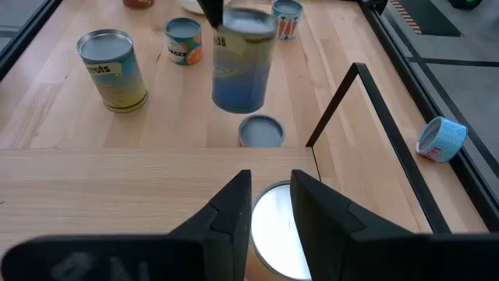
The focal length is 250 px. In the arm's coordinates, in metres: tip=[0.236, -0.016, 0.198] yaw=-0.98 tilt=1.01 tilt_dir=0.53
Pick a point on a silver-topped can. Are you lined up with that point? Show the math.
Silver-topped can: pixel (104, 47)
Spot straight below the gripper: (254, 232)
Error right in the picture ≈ -0.190 m
Error up in the picture ≈ 0.243 m
Picture right, in the arm's axes = (cos(yaw), sin(yaw)) = (cos(-0.98), sin(-0.98)) = (0.557, -0.830)
Picture up, in the arm's axes = (-sin(yaw), cos(yaw)) = (0.830, 0.557)
Move = error right × picture right + error up × picture up = -0.190 × (0.557, -0.830) + 0.243 × (0.830, 0.557) = (0.096, 0.293) m
New position = tip + move = (0.236, -0.016) + (0.096, 0.293) = (0.332, 0.277) m
Length of the move = √(0.096² + 0.293²) = 0.308 m
Lined up (within 0.02 m)? 0.308 ≥ 0.02, so no
